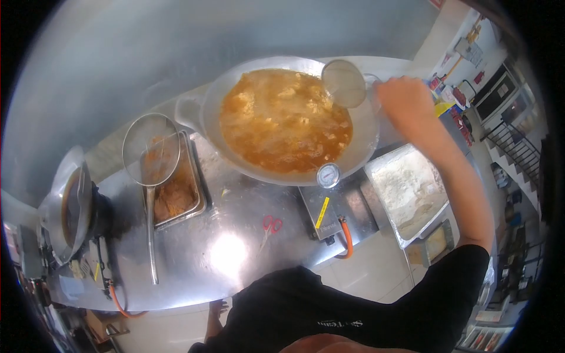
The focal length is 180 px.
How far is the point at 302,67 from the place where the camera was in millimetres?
572

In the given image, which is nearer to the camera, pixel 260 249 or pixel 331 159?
pixel 331 159

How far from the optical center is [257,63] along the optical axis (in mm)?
568

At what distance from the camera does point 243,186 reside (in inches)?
26.61

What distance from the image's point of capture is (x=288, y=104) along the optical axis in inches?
20.57

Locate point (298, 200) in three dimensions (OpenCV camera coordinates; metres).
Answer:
(0.083, 0.080, 0.679)

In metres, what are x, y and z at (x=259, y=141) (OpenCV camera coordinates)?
(-0.047, -0.105, 0.482)

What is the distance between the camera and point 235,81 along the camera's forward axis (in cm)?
53.5

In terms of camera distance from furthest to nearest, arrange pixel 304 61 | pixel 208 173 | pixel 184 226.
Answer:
1. pixel 208 173
2. pixel 184 226
3. pixel 304 61

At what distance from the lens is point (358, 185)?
745mm

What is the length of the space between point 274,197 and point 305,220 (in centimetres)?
14.4

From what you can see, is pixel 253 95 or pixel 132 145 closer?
pixel 253 95

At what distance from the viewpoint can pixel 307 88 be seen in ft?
1.810

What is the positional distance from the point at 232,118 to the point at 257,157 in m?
0.145

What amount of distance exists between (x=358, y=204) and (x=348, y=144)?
1.025 feet

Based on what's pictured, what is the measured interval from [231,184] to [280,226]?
24.2 cm

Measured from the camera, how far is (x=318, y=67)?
0.561 m

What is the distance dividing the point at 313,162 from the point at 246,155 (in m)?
0.178

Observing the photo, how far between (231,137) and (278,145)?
0.131 m

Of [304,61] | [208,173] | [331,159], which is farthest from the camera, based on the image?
[208,173]

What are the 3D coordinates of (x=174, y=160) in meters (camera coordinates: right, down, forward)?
(-0.427, -0.081, 0.669)

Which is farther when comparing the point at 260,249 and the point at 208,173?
the point at 208,173

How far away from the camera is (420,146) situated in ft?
0.578
